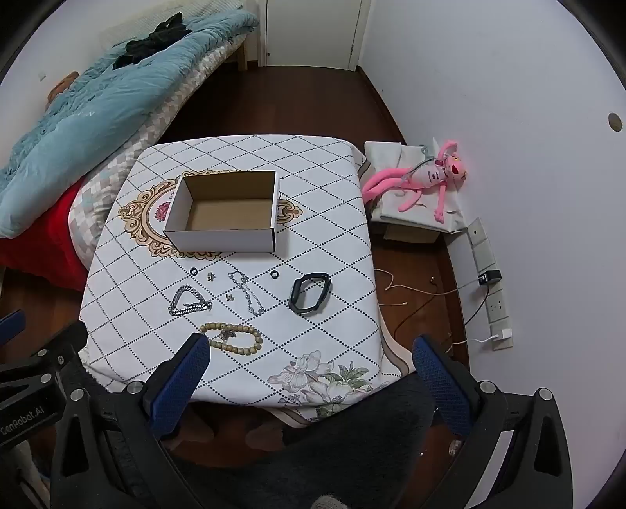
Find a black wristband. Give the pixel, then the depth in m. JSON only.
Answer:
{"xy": [310, 292], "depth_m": 0.375}

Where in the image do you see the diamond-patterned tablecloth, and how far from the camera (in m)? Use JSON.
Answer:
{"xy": [332, 242], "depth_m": 0.415}

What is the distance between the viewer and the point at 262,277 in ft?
1.241

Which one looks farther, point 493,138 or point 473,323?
point 473,323

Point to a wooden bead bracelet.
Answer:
(230, 337)

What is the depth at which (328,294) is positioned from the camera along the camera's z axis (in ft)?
1.236

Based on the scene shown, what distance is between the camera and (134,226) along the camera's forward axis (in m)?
0.395

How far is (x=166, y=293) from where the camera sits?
34.9 centimetres

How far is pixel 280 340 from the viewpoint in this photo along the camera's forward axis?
1.118 feet

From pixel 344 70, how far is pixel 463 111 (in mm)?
1744

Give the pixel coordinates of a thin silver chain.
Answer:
[246, 291]

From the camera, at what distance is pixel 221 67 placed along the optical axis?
5.354ft

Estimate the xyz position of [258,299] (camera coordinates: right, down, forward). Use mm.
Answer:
(-80, 51, 363)

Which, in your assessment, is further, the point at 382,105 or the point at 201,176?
the point at 382,105

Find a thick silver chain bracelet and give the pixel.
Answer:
(187, 303)

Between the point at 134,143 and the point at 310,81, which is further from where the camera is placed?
the point at 310,81

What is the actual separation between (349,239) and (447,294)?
2.161 ft

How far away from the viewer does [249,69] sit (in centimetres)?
162.1

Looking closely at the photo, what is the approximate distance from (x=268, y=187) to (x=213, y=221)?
11.8 centimetres

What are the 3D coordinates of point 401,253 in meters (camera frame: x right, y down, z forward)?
(0.362, -0.050, 0.923)

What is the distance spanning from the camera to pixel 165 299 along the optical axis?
0.345 meters

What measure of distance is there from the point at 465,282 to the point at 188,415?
1001mm

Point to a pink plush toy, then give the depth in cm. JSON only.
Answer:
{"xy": [426, 176], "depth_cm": 77.3}
